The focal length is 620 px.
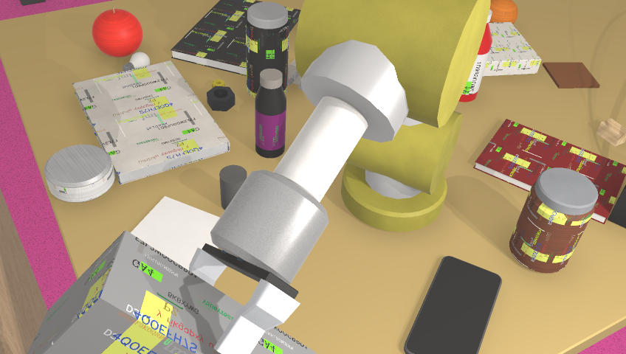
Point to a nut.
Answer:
(221, 98)

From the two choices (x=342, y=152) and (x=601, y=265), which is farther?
(x=601, y=265)

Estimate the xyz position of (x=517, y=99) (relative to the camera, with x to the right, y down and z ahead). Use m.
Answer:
(0.346, -0.132, 1.048)

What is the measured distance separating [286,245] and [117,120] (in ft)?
1.914

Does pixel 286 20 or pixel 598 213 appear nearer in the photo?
pixel 598 213

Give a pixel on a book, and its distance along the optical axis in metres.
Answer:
(542, 151), 0.927 metres

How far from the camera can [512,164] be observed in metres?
0.900

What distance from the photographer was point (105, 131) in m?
0.892

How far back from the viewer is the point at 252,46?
93.5 cm

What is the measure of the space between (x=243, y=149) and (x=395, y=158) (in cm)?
26.2

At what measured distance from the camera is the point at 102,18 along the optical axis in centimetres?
102.2

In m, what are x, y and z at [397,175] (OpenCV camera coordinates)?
(0.104, -0.001, 0.760)

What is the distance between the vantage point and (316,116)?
448mm

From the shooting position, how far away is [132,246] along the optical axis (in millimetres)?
388

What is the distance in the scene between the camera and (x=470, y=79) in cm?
100.2

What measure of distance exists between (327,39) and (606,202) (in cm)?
57.9

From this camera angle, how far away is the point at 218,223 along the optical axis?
0.425 meters

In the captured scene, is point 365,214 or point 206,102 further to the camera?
point 206,102

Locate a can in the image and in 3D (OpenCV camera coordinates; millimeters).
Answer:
[80, 173], at (-301, -4, 801)

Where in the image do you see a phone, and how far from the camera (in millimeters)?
[455,310], 710 millimeters

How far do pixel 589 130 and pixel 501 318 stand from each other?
16.97 inches
